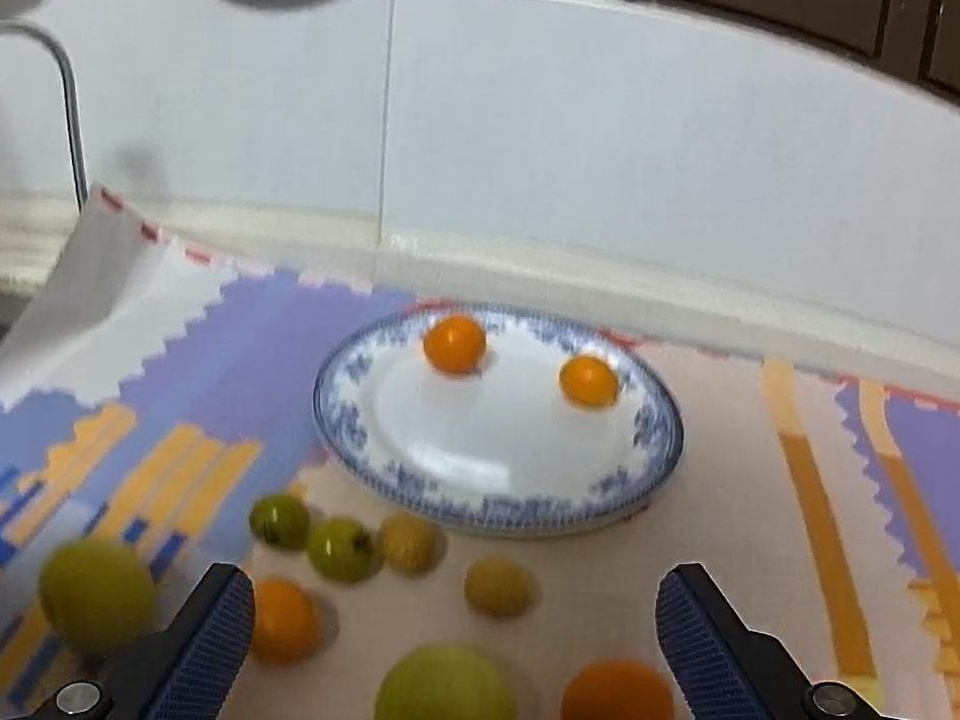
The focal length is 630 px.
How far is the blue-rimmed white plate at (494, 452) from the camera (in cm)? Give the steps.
Physical span ≈ 21.4 cm
Opposite edges: (313, 390), (680, 451)
Apparent span = √((680 - 313)² + (451 - 390)²) = 372 px
Depth = focal length · physical span / apparent span = 630 · 21.4 / 372 = 36.2 cm
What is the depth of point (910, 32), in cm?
33.2
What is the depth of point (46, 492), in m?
0.281
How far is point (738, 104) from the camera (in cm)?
35.8
